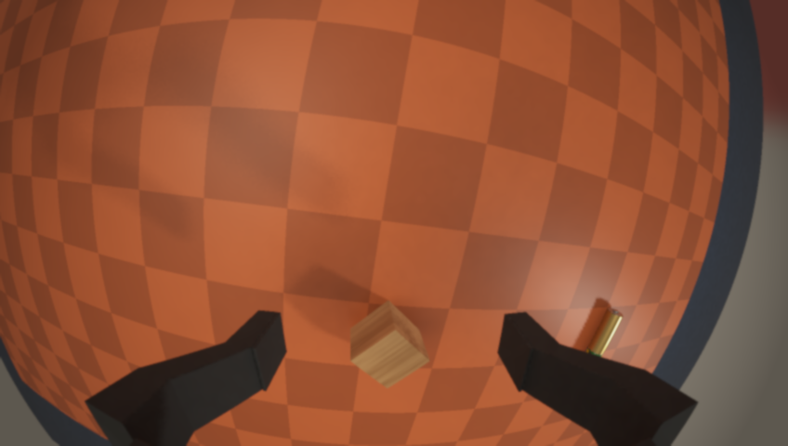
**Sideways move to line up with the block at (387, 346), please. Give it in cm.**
left 0.2

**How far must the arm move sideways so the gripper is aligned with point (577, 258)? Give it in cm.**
right 11.1

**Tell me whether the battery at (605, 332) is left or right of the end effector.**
right

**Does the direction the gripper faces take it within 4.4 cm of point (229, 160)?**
No.

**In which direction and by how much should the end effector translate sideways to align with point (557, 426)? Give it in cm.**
right 15.7

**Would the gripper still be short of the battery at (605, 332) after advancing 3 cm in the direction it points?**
Yes.

